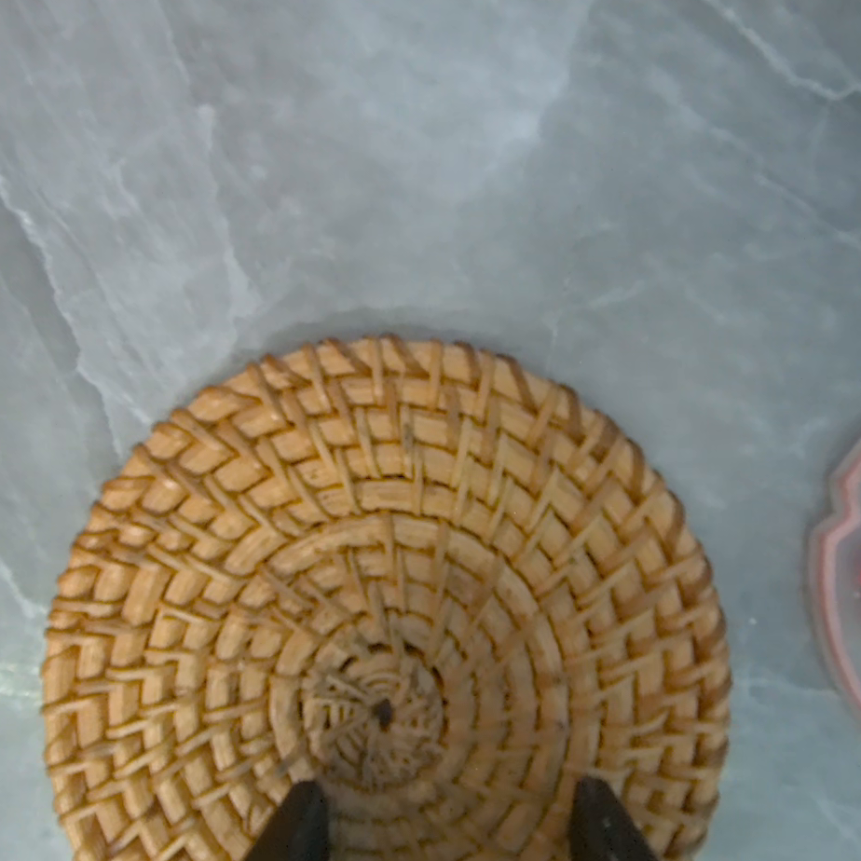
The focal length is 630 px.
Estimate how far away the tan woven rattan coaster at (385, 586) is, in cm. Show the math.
Real size ≈ 10.6 cm
Opposite edges: (44, 689), (728, 678)
Size in the image = √((728 - 44)² + (689 - 678)²) = 684 px
Distance = focal length · real size / size in the image = 630 · 10.6 / 684 = 9.8 cm
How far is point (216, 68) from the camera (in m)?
0.101
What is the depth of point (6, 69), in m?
0.101
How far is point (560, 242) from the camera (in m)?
0.101
